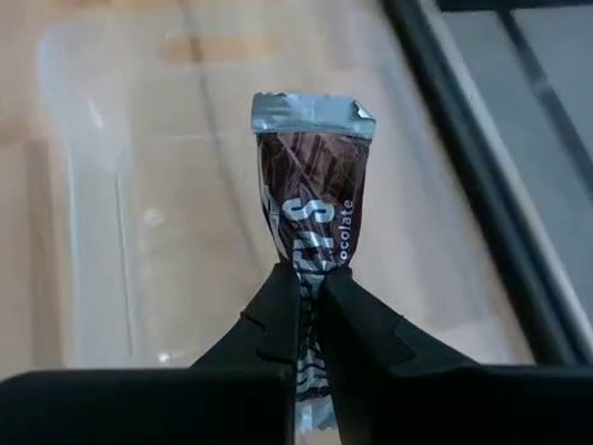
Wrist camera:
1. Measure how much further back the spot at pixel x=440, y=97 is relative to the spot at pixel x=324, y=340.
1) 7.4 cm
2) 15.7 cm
2) 15.7 cm
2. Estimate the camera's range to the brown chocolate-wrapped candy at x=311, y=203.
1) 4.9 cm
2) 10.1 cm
2) 10.1 cm
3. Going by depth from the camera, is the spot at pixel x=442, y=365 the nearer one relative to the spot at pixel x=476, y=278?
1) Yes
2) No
1) Yes
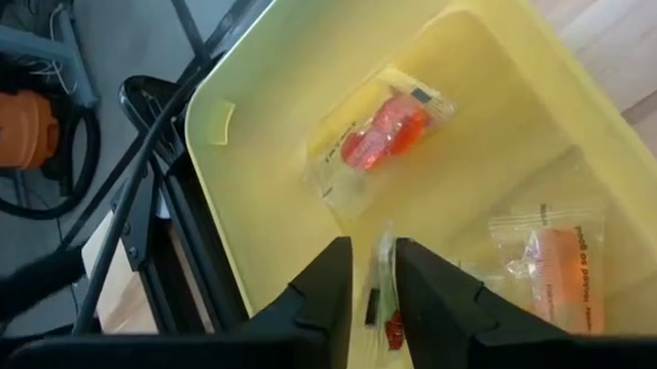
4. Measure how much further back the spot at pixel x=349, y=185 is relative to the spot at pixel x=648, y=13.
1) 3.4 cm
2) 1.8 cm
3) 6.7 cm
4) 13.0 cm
3) 6.7 cm
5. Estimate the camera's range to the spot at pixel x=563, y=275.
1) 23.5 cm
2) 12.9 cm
2) 12.9 cm
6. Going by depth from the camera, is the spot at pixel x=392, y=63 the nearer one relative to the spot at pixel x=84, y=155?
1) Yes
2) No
1) Yes
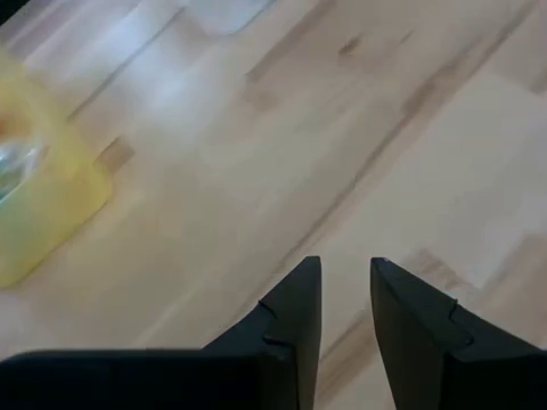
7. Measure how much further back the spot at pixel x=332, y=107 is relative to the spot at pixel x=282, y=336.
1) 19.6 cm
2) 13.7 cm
1) 19.6 cm
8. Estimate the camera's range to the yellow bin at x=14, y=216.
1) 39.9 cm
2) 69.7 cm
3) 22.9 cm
3) 22.9 cm
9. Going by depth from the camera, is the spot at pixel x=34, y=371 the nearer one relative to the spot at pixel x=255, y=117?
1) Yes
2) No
1) Yes
